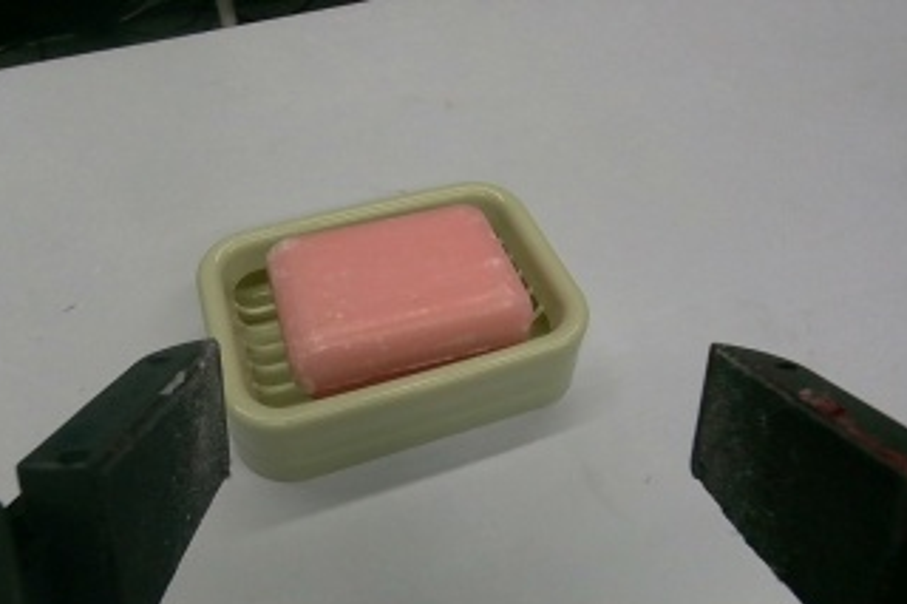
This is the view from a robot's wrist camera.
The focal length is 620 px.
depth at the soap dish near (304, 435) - 0.18 meters
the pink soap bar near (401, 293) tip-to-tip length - 0.07 meters
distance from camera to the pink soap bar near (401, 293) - 0.19 meters
